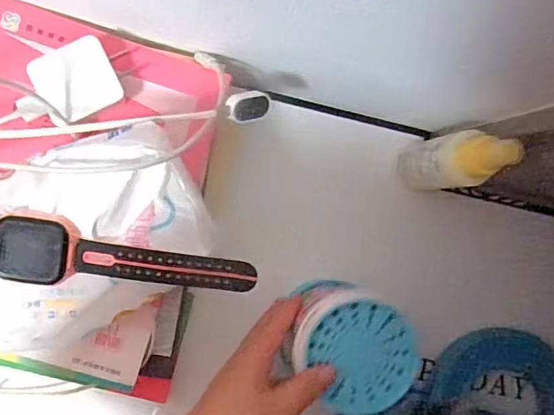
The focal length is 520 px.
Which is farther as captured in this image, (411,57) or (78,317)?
(411,57)

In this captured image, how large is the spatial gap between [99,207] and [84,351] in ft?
0.39

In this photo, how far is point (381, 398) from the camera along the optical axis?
37.7 cm

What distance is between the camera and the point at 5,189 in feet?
0.98

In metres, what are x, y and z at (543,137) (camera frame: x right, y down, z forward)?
(0.167, -0.043, 0.353)

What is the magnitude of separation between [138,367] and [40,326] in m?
0.09

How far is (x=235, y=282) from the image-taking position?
0.32m

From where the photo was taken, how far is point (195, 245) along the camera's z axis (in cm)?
30.9

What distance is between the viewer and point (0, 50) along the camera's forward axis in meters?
0.34

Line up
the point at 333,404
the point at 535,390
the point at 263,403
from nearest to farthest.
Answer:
the point at 263,403, the point at 333,404, the point at 535,390

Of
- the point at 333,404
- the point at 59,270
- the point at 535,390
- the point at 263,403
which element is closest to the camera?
the point at 59,270

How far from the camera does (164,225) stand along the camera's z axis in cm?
30.5

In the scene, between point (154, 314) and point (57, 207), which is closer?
point (57, 207)

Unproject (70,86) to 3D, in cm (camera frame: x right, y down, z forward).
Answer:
(-13.4, -7.8, 32.9)

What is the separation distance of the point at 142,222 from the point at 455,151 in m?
0.22

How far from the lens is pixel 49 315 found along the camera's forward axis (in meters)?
0.30

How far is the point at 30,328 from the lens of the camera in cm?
29.9

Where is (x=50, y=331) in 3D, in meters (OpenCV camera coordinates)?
(-0.140, 0.076, 0.300)

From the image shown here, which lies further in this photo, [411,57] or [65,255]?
[411,57]

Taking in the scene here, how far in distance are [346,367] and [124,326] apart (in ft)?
0.54

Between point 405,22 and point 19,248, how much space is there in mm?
305

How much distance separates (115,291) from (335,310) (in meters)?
0.16

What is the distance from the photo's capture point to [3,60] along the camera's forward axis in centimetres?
33.6
